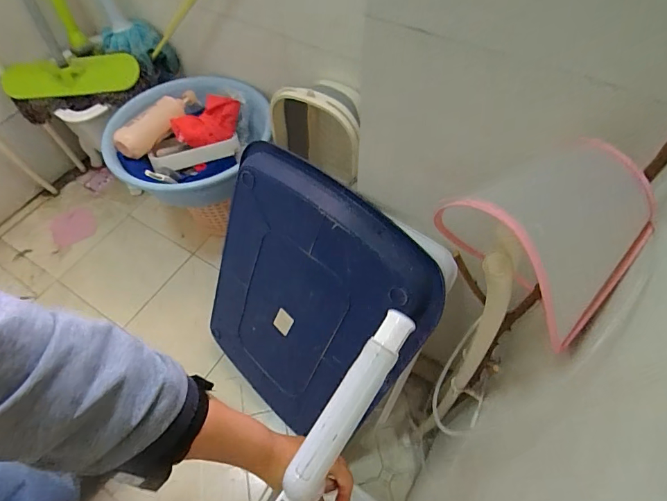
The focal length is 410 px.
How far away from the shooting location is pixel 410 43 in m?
0.497

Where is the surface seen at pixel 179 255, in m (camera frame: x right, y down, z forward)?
(-0.559, 0.016, 1.482)

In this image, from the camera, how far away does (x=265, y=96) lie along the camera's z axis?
1.276 meters

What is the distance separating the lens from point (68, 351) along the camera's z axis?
10.44 inches

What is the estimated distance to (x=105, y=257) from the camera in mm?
1556

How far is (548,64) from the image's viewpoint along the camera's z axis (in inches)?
17.46

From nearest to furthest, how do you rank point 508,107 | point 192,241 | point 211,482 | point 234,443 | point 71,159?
1. point 234,443
2. point 508,107
3. point 211,482
4. point 192,241
5. point 71,159

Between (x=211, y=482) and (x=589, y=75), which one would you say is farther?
(x=211, y=482)

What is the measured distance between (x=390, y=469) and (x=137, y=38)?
1722 millimetres

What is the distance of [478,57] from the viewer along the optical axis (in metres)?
0.469

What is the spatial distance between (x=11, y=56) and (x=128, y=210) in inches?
25.48

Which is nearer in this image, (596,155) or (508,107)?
(596,155)

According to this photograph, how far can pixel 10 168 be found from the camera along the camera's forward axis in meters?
1.579

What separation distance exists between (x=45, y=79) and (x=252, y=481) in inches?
59.37

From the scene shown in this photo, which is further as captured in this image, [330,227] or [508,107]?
[330,227]

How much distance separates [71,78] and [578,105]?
1635 mm

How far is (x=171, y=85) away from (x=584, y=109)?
1400 mm

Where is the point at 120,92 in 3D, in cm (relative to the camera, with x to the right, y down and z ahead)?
(-77.6, -57.6, 148.7)

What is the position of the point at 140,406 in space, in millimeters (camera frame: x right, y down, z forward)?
(-140, 113, 295)

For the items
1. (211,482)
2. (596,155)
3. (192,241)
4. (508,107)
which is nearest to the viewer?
(596,155)

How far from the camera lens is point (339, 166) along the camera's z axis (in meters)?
1.147

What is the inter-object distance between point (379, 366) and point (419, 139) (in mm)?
443

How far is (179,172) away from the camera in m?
1.179
